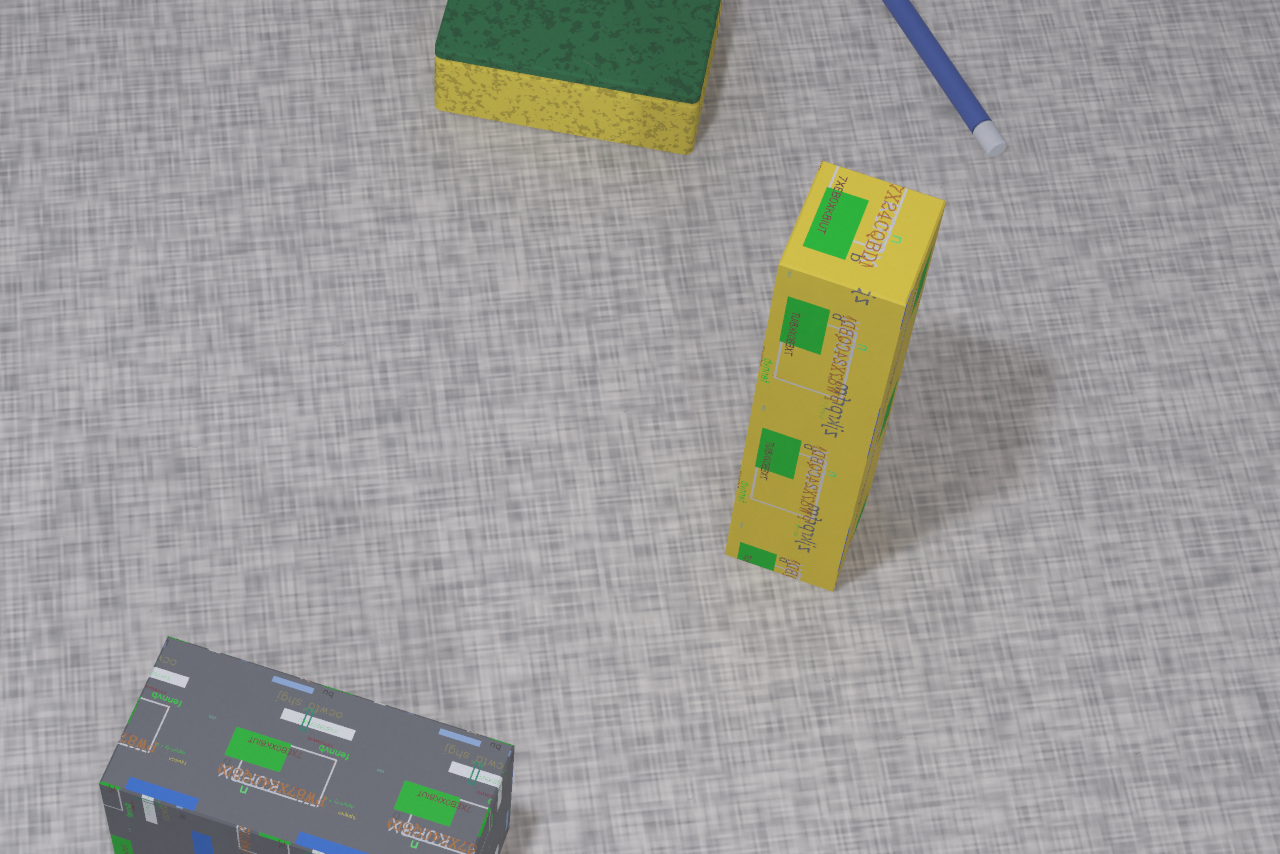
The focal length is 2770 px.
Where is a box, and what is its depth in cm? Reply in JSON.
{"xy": [830, 371], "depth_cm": 94.6}
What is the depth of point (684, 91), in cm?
113.9
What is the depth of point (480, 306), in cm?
112.4
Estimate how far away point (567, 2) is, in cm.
116.1
